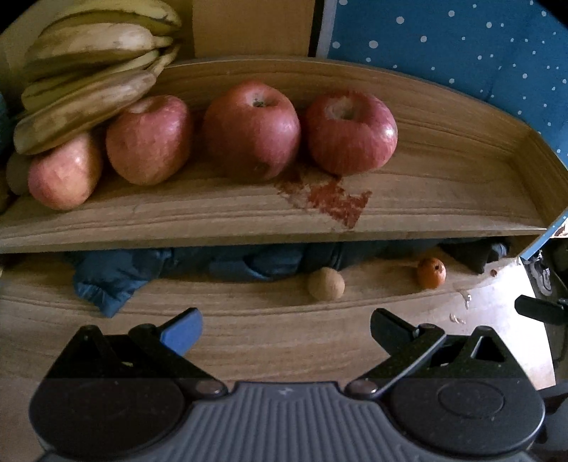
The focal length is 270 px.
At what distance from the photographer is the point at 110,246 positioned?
5.94 inches

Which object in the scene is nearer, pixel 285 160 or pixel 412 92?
pixel 285 160

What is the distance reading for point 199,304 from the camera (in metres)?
0.197

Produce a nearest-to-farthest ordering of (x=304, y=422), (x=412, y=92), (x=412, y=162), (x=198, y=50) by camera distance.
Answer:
1. (x=304, y=422)
2. (x=198, y=50)
3. (x=412, y=92)
4. (x=412, y=162)

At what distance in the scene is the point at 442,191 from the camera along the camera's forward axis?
195 millimetres

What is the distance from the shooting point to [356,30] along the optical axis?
0.145 meters

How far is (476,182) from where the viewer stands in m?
0.208

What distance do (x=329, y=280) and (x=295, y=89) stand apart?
0.147 meters

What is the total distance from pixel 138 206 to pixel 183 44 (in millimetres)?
127

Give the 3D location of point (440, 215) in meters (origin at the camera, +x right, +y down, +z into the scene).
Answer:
(0.121, -0.023, 0.180)

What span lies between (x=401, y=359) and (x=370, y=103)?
15.3 cm

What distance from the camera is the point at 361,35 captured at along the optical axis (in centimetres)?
14.9

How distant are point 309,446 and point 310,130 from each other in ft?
0.541

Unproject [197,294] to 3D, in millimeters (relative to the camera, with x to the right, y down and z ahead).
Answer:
(-71, 39, 201)

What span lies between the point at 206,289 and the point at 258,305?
4.5cm

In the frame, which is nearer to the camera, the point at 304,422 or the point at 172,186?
the point at 304,422

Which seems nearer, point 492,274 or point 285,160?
point 285,160

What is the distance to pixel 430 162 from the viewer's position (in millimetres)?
212

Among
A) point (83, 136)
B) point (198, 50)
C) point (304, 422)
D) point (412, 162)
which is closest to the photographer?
point (304, 422)

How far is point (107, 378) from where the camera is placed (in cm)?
5.1

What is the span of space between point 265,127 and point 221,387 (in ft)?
0.435

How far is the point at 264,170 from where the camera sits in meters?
0.156

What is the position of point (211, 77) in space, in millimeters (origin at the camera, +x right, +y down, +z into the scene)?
(-54, -122, 157)
